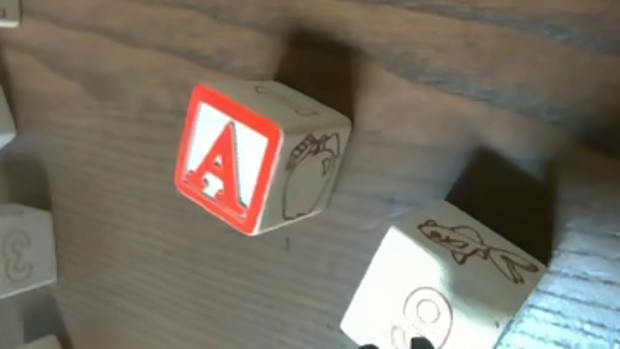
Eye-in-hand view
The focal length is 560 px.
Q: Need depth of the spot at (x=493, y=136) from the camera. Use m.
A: I'd estimate 0.13 m.
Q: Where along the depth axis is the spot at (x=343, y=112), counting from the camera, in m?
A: Close to 0.15 m.
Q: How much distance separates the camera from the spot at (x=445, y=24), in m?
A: I'd say 0.13 m.
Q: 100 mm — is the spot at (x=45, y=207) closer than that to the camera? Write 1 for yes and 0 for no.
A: 0
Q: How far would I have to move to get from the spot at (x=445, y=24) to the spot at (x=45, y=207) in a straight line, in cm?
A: About 18 cm, straight-line.
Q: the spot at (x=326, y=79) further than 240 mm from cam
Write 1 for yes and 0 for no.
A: 0
